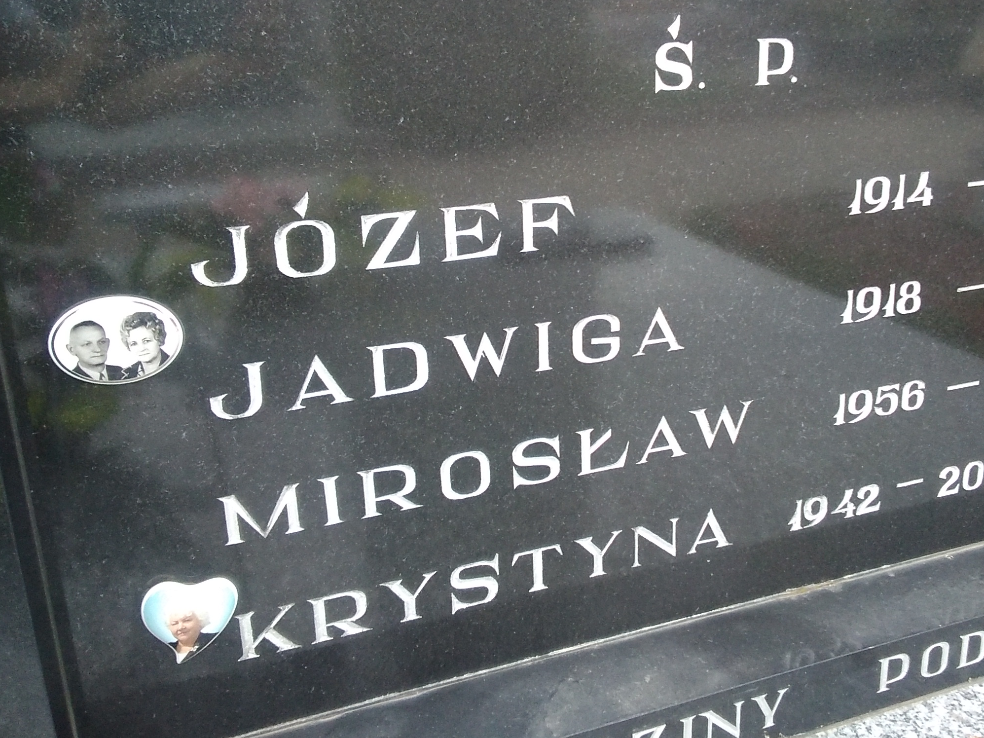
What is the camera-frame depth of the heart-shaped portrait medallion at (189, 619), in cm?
108.4
